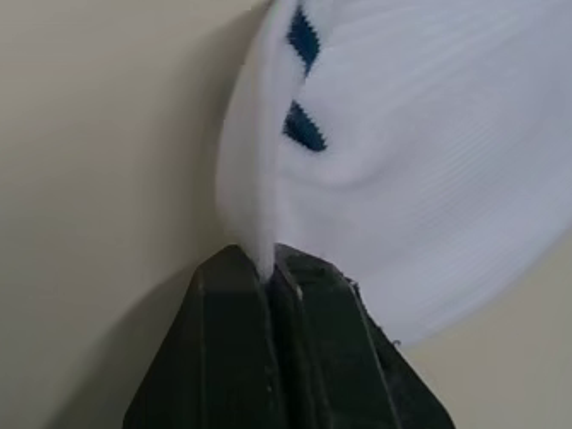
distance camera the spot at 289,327 About 7.3cm from the camera.
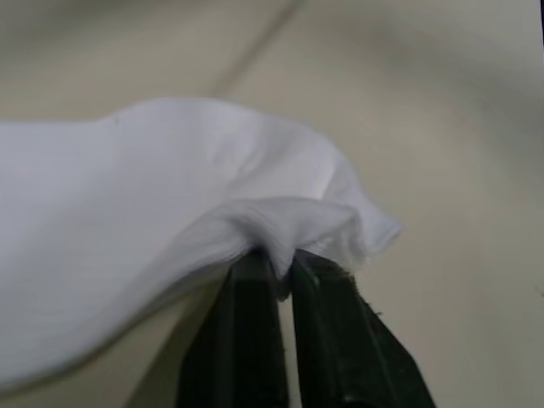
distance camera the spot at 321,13 About 24.8cm from the camera.
